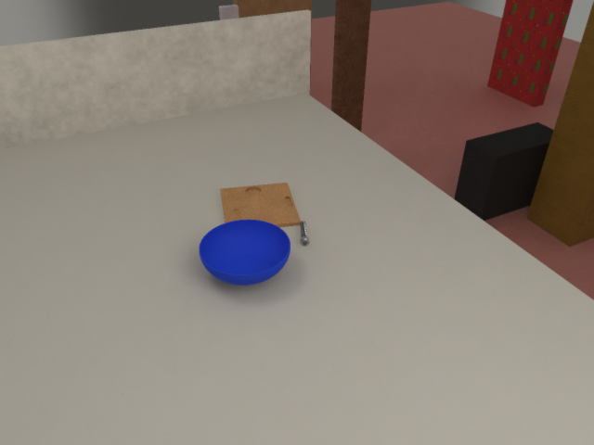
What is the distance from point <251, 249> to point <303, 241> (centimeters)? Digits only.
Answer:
10.4
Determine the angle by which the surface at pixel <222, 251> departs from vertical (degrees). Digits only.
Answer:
50
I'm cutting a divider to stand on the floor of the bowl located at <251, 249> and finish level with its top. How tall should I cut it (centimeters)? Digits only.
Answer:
5.5
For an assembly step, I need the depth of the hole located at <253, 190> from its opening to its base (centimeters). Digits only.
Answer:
0.8
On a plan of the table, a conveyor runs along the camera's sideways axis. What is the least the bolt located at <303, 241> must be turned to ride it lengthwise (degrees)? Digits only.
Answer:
87
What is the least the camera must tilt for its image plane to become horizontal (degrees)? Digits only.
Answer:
55
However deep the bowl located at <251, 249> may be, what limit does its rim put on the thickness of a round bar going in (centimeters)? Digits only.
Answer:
16.4
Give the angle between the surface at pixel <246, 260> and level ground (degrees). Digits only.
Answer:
0
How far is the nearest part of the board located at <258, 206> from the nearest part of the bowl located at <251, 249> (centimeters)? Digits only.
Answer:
5.7
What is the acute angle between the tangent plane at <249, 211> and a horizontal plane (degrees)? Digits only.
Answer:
0
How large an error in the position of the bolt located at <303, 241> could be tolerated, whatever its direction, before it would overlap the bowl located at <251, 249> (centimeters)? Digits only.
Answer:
5.5
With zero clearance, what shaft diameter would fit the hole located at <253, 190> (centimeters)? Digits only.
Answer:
3.7
